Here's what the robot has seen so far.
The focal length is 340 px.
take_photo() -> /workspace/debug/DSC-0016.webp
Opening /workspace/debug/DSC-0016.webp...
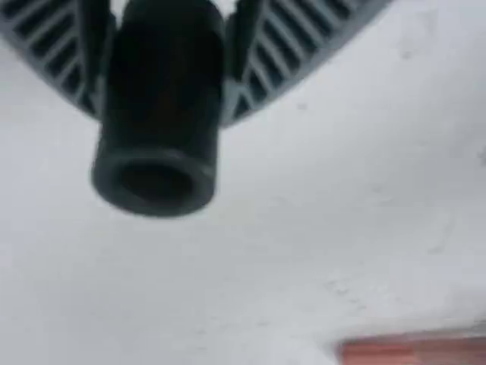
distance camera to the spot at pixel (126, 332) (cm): 20.0
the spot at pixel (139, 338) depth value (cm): 19.9
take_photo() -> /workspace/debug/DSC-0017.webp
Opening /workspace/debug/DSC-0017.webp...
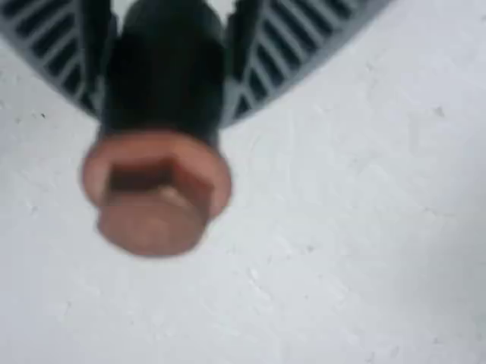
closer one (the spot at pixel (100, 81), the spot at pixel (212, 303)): spot at pixel (100, 81)
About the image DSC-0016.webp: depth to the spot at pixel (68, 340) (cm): 20.0
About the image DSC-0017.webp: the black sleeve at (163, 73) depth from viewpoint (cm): 5.8
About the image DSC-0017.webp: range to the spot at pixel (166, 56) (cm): 6.0
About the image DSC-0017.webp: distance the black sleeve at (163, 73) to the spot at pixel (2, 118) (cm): 26.0
